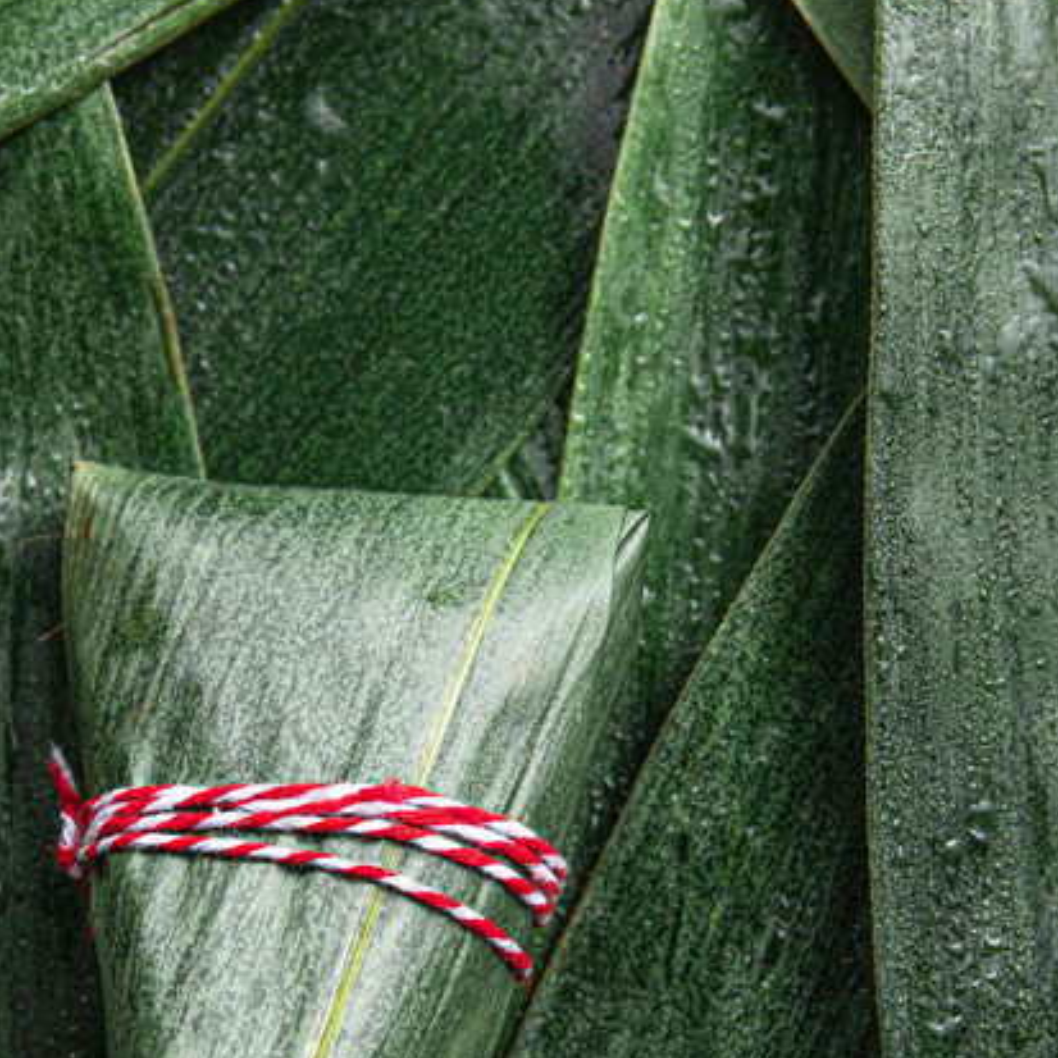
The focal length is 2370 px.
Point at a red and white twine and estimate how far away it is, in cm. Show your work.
Location: (324, 815)
Edges: (60, 795), (564, 869)
Size in the image = sqrt((564 - 60)^2 + (869 - 795)^2) = 509 px
True size: about 5.2 cm
Depth = focal length * true size / size in the image = 2370 * 5.2 / 509 = 24.2 cm
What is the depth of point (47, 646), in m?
0.261
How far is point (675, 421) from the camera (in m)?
0.263
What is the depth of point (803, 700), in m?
0.258
